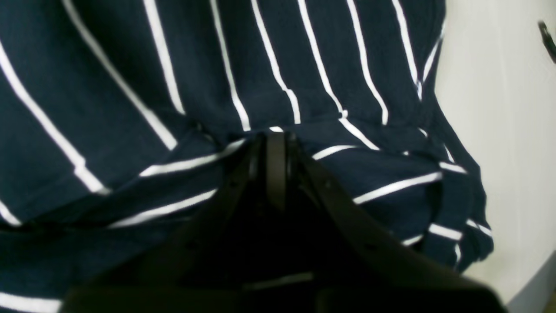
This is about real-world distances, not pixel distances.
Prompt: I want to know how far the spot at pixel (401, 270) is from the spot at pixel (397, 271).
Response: 0.1 centimetres

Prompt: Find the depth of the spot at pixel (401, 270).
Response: 5.1 centimetres

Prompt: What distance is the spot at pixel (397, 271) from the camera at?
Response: 5.1 centimetres

